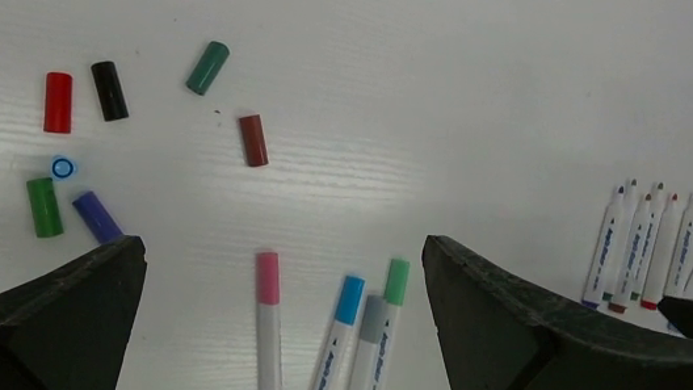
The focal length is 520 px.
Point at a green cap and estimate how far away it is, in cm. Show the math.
Position in the image: (399, 267)
Edges: (392, 304), (401, 259)
Size in the image = sqrt((401 - 392)**2 + (304 - 259)**2) = 46 px
Physical size ~ 3.1 cm
Depth = focal length * physical size / size in the image = 520 * 3.1 / 46 = 35.0 cm
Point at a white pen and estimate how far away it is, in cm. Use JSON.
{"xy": [353, 286], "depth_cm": 33.5}
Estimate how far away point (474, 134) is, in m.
0.38
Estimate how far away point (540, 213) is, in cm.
40.9
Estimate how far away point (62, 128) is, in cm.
26.0
